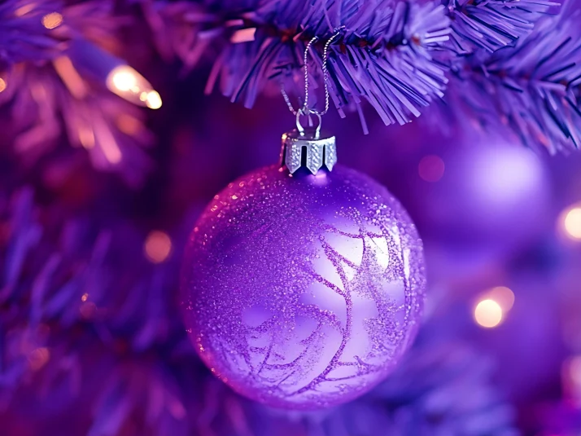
Query: how far away is the christmas tree branch at pixel (545,87) from the ornament hanging loop at pixel (307,83)
Report lengths in mm. Just the number.
Result: 72
Query: I'm trying to figure out if the pine branch at pixel (320,11) or the string light at pixel (133,87) is closer to the camera. Which?
Result: pine branch
Query: Is the separation between the ornament cap at pixel (311,152) and the camera under 100 millimetres?
Result: No.
Query: the depth at the purple christmas ornament at pixel (303,279), in mm? Just the number.
Result: 285
Query: The ornament hanging loop at pixel (307,83) further away than pixel (264,131)?
Result: No.
Query: Quick one: depth of the christmas tree branch at pixel (545,87), in mm? Just the number.
Result: 305
